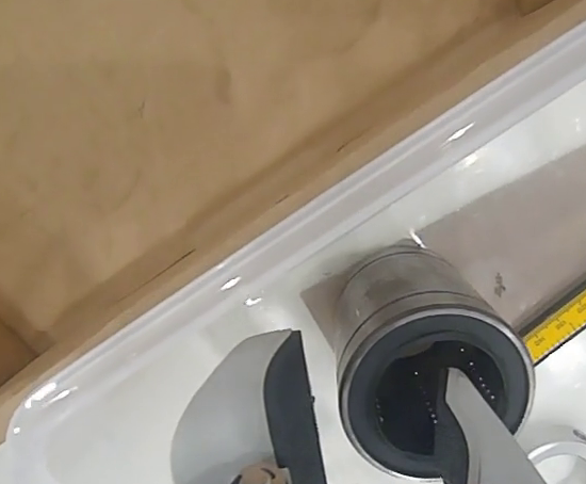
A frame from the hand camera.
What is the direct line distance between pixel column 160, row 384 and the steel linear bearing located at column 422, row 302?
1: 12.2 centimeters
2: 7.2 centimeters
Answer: 1: 12.2 centimeters
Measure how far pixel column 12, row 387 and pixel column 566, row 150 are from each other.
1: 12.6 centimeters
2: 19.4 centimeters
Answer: 2: 19.4 centimeters
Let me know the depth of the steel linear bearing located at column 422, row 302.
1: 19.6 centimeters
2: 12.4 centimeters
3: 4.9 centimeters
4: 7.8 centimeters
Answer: 2: 12.4 centimeters
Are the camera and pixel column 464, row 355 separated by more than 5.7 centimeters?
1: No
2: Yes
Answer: 2: Yes
